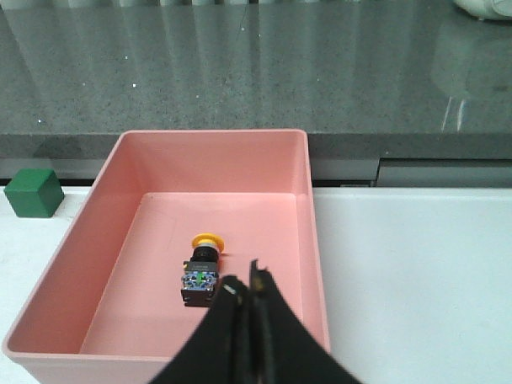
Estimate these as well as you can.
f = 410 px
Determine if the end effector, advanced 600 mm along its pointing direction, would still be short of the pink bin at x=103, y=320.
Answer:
No.
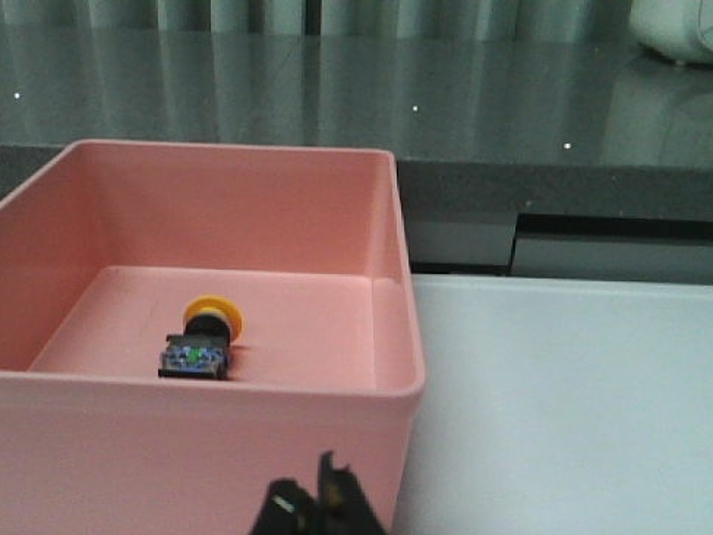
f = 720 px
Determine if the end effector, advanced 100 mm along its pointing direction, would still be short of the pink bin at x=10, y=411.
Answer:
Yes.
